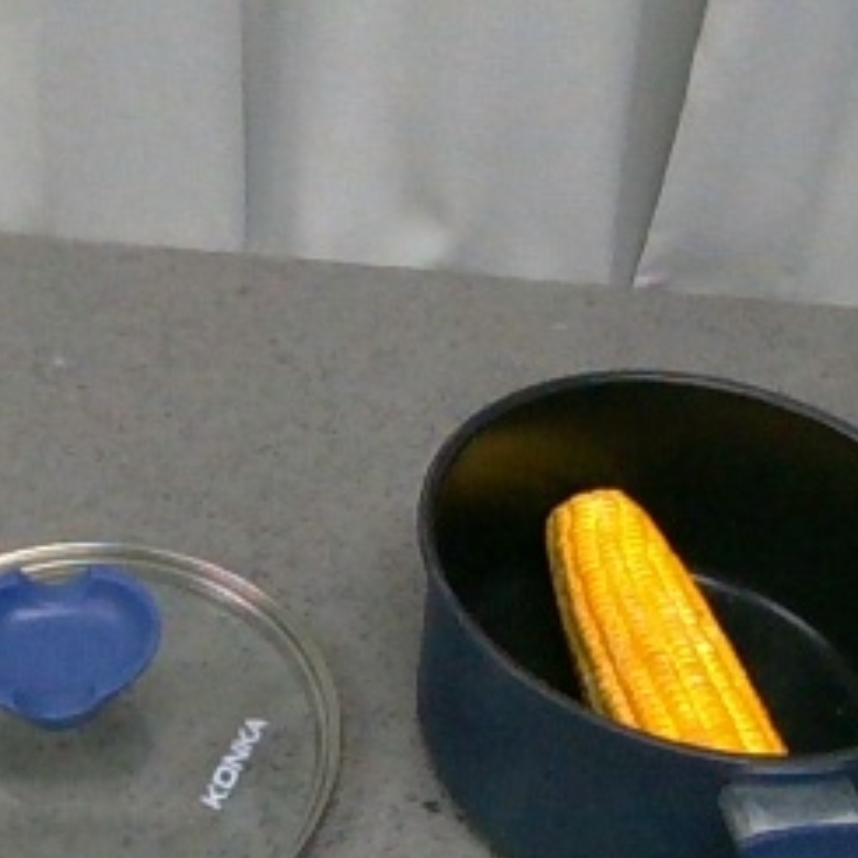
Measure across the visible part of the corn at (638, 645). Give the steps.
Physical size: about 4.2 cm
Endpoints: (582, 676), (705, 610)
Apparent size = sqrt((705 - 582)^2 + (676 - 610)^2) = 140 px
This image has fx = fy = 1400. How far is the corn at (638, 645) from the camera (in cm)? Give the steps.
Distance = focal length * physical size / apparent size = 1400 * 4.2 / 140 = 42.0 cm
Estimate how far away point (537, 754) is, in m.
0.38
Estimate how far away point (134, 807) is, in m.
0.43
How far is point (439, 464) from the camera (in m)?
0.44
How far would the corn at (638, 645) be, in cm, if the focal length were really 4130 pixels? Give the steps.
Distance = focal length * physical size / apparent size = 4130 * 4.2 / 140 = 123.9 cm
